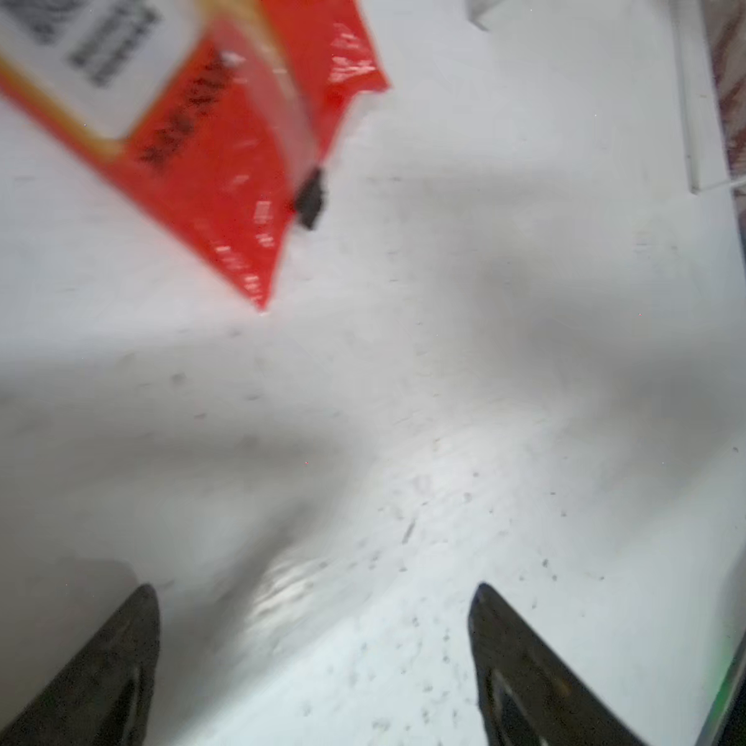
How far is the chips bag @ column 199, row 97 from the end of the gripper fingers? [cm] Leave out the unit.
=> 11.2
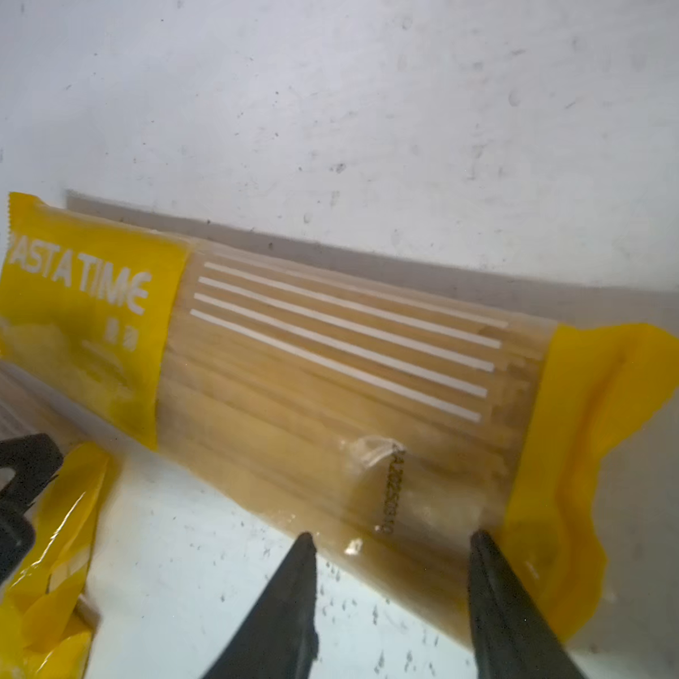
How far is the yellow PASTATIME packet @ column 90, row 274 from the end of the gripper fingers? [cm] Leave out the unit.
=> 16.6
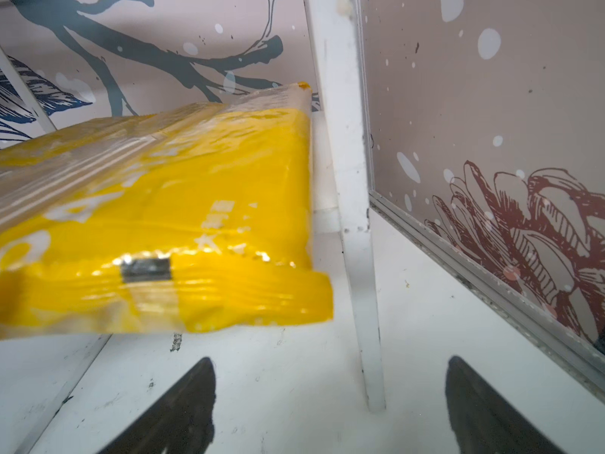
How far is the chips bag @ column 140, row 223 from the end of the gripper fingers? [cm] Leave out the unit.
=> 7.5
